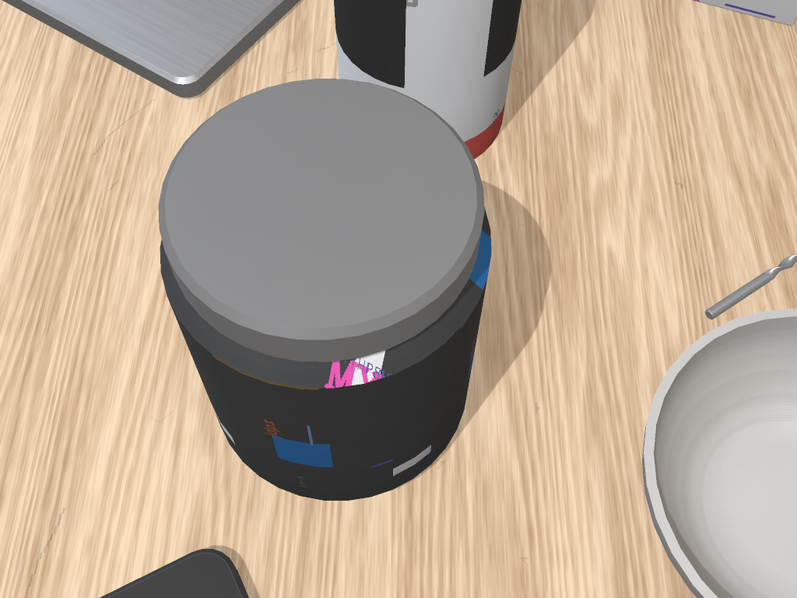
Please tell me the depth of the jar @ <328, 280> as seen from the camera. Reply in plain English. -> Roughly 8.2 inches.
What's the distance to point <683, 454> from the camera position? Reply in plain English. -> Maybe 11.6 inches.
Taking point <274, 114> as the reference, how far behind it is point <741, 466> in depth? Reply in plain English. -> Estimated 2.5 inches.
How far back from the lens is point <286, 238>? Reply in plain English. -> Its depth is about 8.5 inches.
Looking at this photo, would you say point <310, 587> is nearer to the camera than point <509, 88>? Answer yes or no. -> yes
